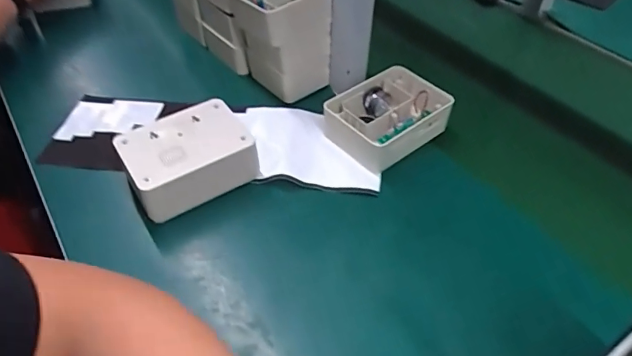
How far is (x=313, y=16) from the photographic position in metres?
0.604

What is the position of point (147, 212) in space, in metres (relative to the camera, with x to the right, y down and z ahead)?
(-0.185, 0.038, 0.520)

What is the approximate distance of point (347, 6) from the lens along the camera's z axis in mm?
623

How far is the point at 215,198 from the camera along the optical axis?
0.556m

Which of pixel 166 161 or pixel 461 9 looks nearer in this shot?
pixel 166 161

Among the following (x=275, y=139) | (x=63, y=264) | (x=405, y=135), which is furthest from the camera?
(x=275, y=139)

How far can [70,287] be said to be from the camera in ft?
1.014

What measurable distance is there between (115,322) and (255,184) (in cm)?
28.2

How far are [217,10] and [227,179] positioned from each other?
0.288m

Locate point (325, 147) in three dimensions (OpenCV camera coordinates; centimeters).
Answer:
(1.3, -4.0, 62.0)

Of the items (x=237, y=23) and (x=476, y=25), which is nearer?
(x=237, y=23)

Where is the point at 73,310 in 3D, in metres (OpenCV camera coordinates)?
(-0.154, 0.084, 0.302)

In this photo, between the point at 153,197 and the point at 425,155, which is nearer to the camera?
the point at 153,197

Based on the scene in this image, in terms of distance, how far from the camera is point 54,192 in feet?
2.025

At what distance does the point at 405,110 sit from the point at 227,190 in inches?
9.69

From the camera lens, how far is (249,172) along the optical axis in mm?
564

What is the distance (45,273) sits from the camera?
0.310 metres

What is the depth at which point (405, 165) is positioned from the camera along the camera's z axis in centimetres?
59.2

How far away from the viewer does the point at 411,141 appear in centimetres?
59.0

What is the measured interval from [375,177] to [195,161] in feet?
0.700

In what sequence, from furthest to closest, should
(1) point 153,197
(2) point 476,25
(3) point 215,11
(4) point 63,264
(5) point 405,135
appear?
(2) point 476,25 > (3) point 215,11 > (5) point 405,135 > (1) point 153,197 > (4) point 63,264

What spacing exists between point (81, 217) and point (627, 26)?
94.3 cm

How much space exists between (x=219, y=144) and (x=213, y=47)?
0.280 m
